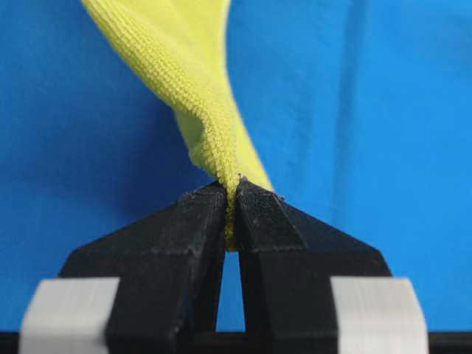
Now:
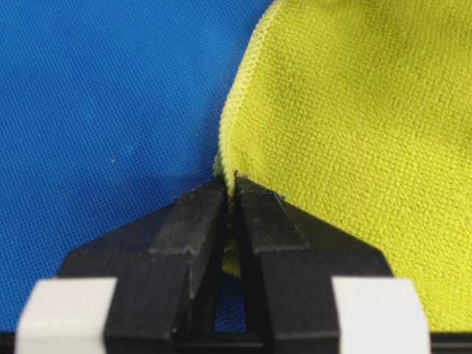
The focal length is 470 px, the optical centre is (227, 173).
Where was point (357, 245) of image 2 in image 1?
on the gripper
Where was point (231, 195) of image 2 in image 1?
moved
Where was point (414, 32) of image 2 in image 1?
out of view
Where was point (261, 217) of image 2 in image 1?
on the gripper
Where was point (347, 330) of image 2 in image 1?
on the gripper
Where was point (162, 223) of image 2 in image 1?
on the gripper
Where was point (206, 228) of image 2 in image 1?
on the gripper
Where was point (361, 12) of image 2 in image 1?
out of view
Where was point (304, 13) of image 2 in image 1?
out of view
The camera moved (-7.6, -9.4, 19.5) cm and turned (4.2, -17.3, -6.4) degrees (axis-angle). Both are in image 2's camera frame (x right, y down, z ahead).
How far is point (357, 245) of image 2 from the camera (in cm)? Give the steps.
Match in image 1: it moves with the camera, so can't triangulate
Depth ≈ 9.8 cm
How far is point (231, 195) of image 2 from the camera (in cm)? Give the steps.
Match in image 1: it moved, so can't triangulate
Depth ≈ 14.1 cm
